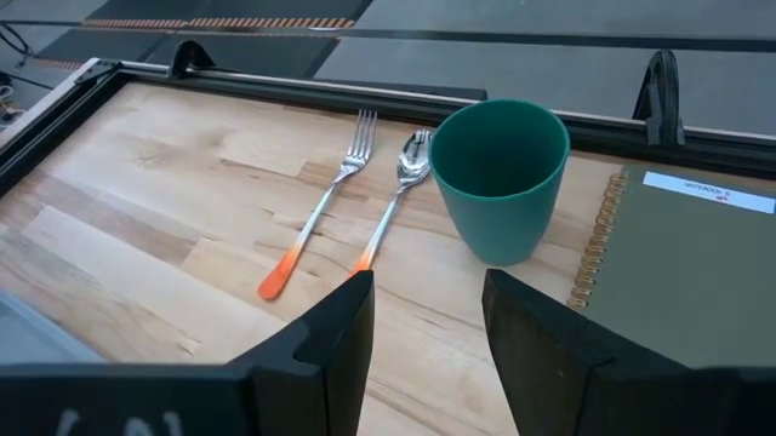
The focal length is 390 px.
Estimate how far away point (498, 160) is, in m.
0.270
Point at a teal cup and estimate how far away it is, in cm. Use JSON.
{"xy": [500, 176], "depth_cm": 27.9}
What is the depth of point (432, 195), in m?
0.346
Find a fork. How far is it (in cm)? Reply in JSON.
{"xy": [318, 212], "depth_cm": 36.5}
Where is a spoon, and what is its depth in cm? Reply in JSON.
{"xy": [394, 199], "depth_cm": 35.0}
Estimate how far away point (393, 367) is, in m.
0.272
